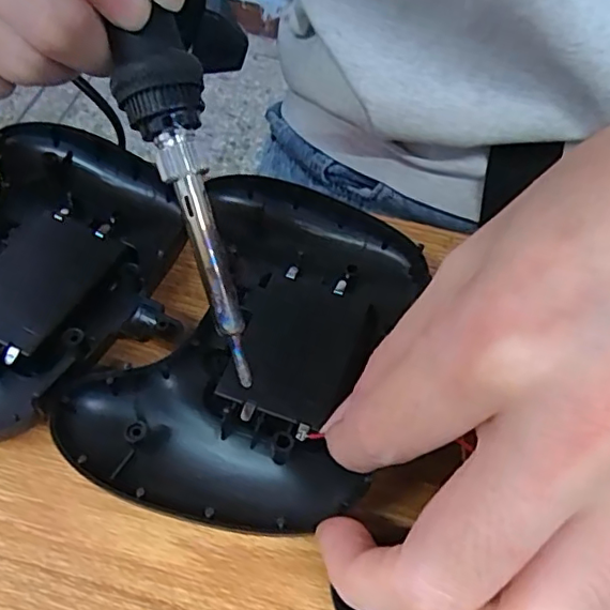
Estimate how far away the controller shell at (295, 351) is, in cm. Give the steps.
Edge pixels: (288, 182), (186, 519)
Actual size ≈ 11.6 cm
Apparent size = √((288 − 186)² + (519 − 182)²) = 352 px
Focal length ≈ 600 px
Depth = focal length × actual size ÷ apparent size = 600 × 11.6 ÷ 352 = 19.8 cm
